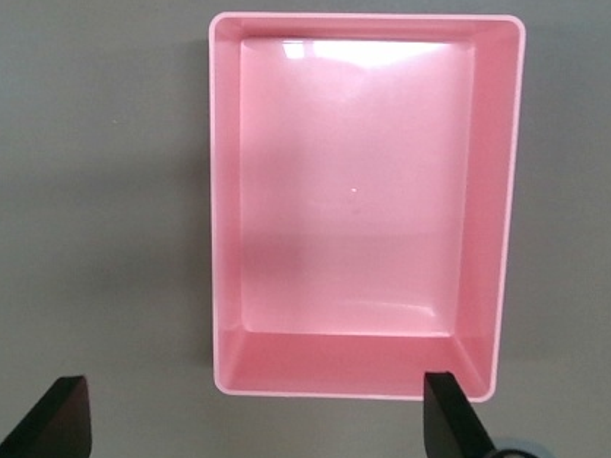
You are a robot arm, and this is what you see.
- the pink rectangular plastic bin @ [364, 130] left/right from fingers: 81 millimeters right
- up-down alignment to the pink rectangular plastic bin, tool frame: 59 millimeters up
- remaining stroke from fingertips to the pink rectangular plastic bin: 387 millimeters
